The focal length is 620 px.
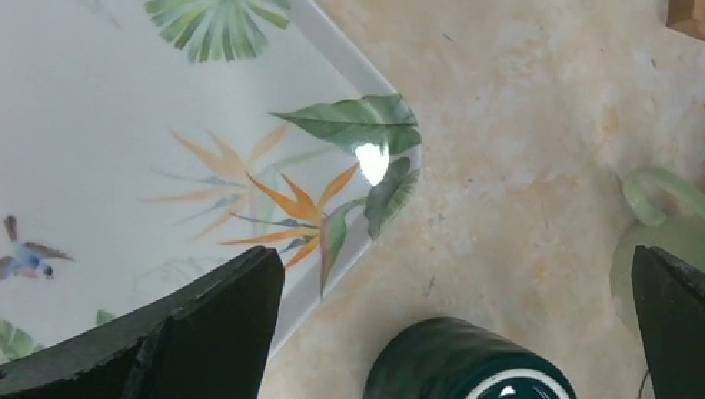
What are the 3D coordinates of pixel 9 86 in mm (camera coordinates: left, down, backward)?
(147, -49, -293)

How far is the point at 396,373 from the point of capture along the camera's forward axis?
315 mm

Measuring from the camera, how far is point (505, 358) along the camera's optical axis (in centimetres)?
27.4

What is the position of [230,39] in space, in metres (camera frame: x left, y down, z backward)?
(0.059, -0.080, -0.320)

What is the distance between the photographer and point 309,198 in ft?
1.083

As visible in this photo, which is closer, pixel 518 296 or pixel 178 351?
pixel 178 351

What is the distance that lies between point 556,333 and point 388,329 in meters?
0.112

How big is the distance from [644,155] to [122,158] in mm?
317

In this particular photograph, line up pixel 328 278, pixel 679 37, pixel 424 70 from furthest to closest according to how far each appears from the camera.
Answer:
pixel 679 37, pixel 424 70, pixel 328 278

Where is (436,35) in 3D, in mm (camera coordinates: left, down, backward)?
(-50, -96, -356)

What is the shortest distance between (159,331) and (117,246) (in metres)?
0.220

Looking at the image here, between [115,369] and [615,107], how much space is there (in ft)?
1.238

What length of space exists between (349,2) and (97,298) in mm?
194

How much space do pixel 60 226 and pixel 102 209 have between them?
0.059 ft

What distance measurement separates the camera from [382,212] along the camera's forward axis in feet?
1.081

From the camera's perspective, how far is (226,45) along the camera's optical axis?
31.9 cm

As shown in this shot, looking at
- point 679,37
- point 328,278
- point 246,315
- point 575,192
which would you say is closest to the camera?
point 246,315

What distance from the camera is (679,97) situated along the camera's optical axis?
40.6 cm

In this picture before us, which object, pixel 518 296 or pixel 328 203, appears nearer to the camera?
pixel 328 203

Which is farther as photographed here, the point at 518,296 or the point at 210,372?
the point at 518,296

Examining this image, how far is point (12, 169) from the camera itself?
0.293m

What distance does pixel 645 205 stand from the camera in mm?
386

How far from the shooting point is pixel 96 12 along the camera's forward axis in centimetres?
30.3
